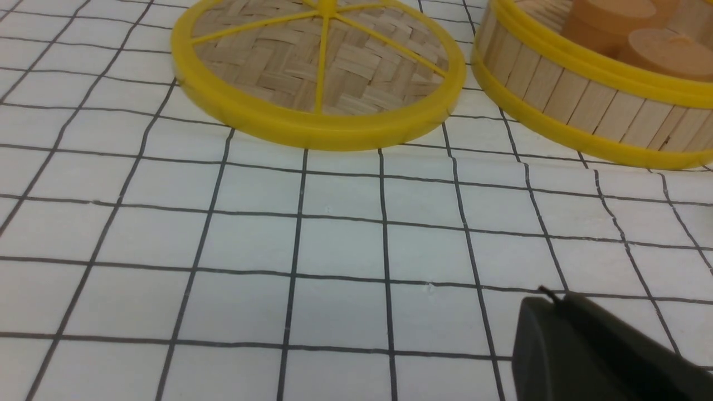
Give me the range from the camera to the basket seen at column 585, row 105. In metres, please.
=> 0.35 metres
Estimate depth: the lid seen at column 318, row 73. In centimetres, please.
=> 34 centimetres
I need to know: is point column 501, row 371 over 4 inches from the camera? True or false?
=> True
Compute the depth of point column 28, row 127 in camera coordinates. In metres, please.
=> 0.31 metres
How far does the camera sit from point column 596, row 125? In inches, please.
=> 14 inches
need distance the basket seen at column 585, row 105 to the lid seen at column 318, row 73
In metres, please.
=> 0.19 metres
